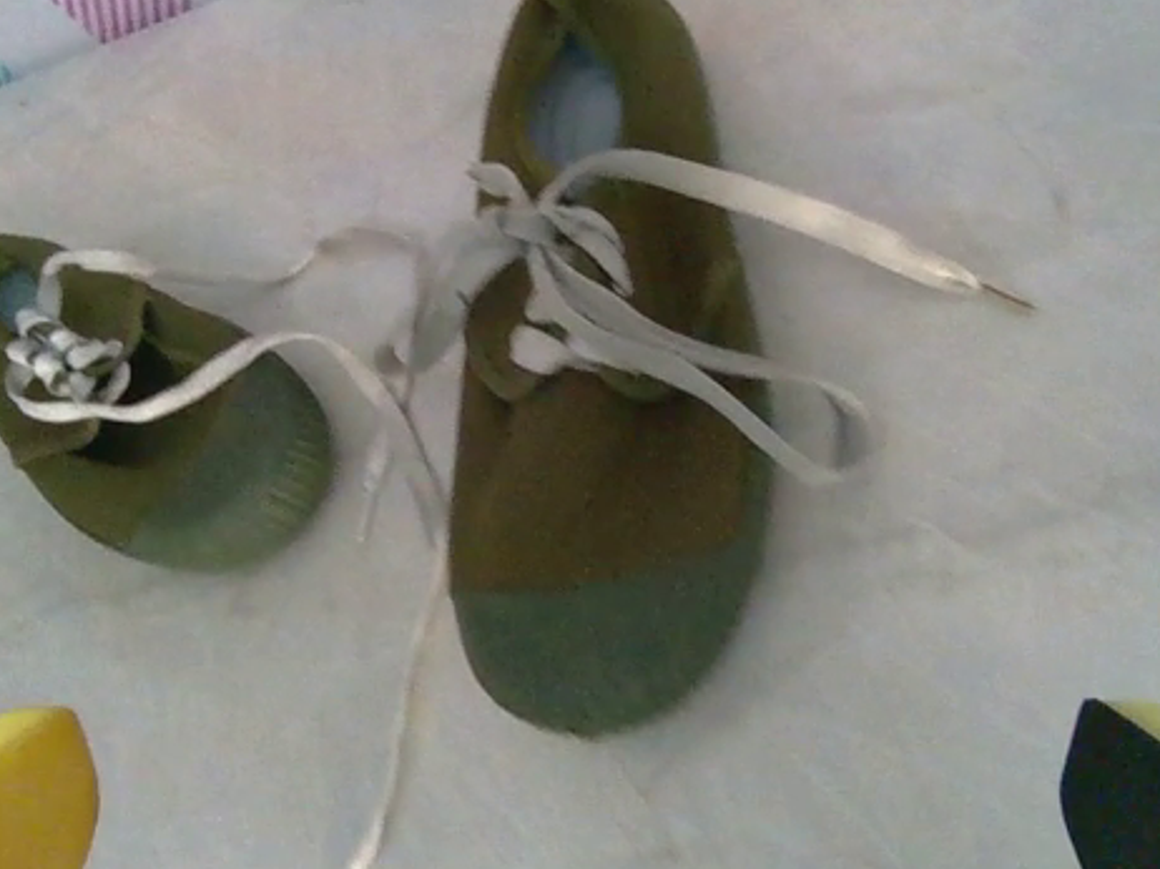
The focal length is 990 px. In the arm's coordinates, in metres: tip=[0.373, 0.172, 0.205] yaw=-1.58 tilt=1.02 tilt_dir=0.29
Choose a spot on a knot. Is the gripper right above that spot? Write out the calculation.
Knot: at (76, 367)
Spot straight below the gripper: (914, 854)
Error right in the picture: about -0.279 m
Error up in the picture: about 0.179 m
Picture right, in the arm's axes = (cos(yaw), sin(yaw)) = (cos(-1.58), sin(-1.58)) = (-0.009, -1.000)
Picture up, in the arm's axes = (-sin(yaw), cos(yaw)) = (1.000, -0.009)
Move = error right * picture right + error up * picture up = -0.279 * (-0.009, -1.000) + 0.179 * (1.000, -0.009) = (0.182, 0.277) m
Goal = tip + move = (0.373, 0.172) + (0.182, 0.277) = (0.555, 0.449) m
Length of the move = sqrt(0.182^2 + 0.277^2) = 0.331 m
Lined up (within 0.02 m)? 0.331 >= 0.02, so no
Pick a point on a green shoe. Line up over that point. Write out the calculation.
Green shoe: at (192, 475)
Spot straight below the gripper: (914, 854)
Error right in the picture: about -0.226 m
Error up in the picture: about 0.131 m
Picture right, in the arm's axes = (cos(yaw), sin(yaw)) = (cos(-1.58), sin(-1.58)) = (-0.009, -1.000)
Picture up, in the arm's axes = (-sin(yaw), cos(yaw)) = (1.000, -0.009)
Move = error right * picture right + error up * picture up = -0.226 * (-0.009, -1.000) + 0.131 * (1.000, -0.009) = (0.133, 0.225) m
Goal = tip + move = (0.373, 0.172) + (0.133, 0.225) = (0.506, 0.397) m
Length of the move = sqrt(0.133^2 + 0.225^2) = 0.261 m
Lined up to begin with (within 0.02 m)? 0.261 >= 0.02, so no
